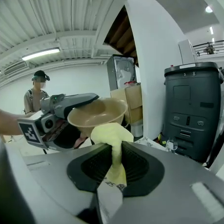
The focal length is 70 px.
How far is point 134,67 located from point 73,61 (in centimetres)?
252.5

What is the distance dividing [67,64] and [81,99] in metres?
3.537

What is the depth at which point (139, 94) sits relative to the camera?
2.790 ft

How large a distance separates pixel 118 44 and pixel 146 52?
1.672m

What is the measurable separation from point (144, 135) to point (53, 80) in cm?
370.2

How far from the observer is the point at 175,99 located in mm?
536

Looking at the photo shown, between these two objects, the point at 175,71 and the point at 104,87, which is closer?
the point at 175,71

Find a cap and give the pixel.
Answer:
(39, 74)

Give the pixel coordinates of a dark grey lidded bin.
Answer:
(192, 110)

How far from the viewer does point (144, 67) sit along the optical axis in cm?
68.0

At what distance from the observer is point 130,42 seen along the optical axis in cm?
151.5

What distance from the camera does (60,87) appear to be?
268.4 cm

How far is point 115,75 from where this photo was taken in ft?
4.833

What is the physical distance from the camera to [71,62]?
2.465 metres

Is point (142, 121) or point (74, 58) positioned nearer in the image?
point (142, 121)

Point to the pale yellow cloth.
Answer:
(111, 137)

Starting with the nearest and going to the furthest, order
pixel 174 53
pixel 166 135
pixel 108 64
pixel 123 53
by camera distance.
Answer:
pixel 166 135 → pixel 174 53 → pixel 108 64 → pixel 123 53

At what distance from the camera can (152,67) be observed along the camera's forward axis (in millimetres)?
718

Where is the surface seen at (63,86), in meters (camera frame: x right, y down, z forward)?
(-2.074, -1.048, 2.712)

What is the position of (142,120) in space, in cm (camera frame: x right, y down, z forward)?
(53.6, 16.3, 124.5)
